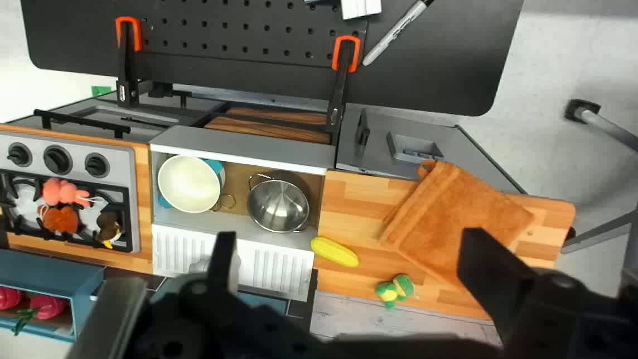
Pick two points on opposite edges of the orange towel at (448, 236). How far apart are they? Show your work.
True size ≈ 17.6 cm
Edge pixels: (427, 271), (483, 182)
Apparent size = √((483 - 427)² + (271 - 182)²) = 105 px
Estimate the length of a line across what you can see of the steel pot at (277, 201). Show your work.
True size ≈ 11.9 cm
Edge pixels: (247, 201), (308, 201)
Apparent size = 308 - 247 = 61 px
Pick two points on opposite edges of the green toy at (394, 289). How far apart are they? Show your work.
True size ≈ 6.2 cm
Edge pixels: (381, 299), (410, 280)
Apparent size = √((410 - 381)² + (299 - 280)²) = 35 px
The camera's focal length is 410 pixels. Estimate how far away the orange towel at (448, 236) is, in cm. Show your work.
Depth = focal length × true size / apparent size = 410 × 17.6 / 105 = 68.7 cm
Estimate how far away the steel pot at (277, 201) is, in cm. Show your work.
Depth = focal length × true size / apparent size = 410 × 11.9 / 61 = 80.0 cm
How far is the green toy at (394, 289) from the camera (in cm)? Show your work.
Depth = focal length × true size / apparent size = 410 × 6.2 / 35 = 72.6 cm
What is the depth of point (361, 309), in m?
0.756
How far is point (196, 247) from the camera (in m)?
0.813
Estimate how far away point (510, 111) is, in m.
1.147
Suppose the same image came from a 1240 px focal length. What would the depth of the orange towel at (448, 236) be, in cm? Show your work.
Depth = focal length × true size / apparent size = 1240 × 17.6 / 105 = 207.8 cm
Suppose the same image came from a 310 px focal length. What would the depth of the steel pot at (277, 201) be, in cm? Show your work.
Depth = focal length × true size / apparent size = 310 × 11.9 / 61 = 60.5 cm
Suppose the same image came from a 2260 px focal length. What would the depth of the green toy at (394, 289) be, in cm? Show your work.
Depth = focal length × true size / apparent size = 2260 × 6.2 / 35 = 400.3 cm
